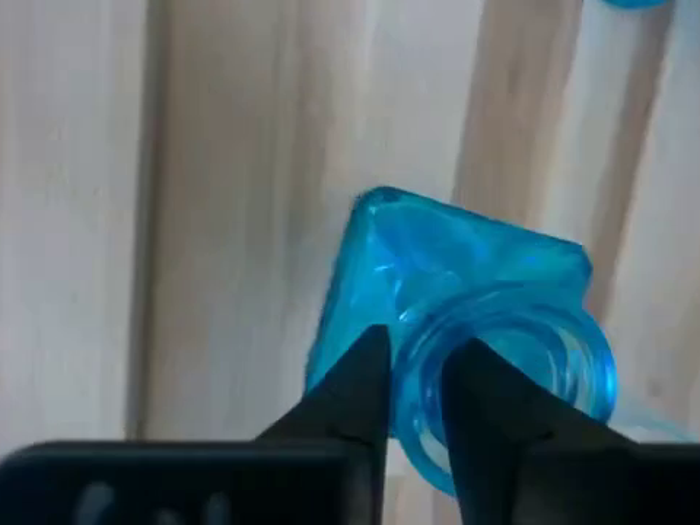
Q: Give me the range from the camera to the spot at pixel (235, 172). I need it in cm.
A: about 20.3 cm
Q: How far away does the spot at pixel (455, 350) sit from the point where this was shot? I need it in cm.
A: about 9.0 cm
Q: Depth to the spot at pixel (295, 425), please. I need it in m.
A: about 0.062 m
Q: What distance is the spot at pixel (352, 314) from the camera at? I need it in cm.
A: about 12.4 cm
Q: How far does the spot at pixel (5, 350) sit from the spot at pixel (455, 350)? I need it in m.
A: about 0.157 m
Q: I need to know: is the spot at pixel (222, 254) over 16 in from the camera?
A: no
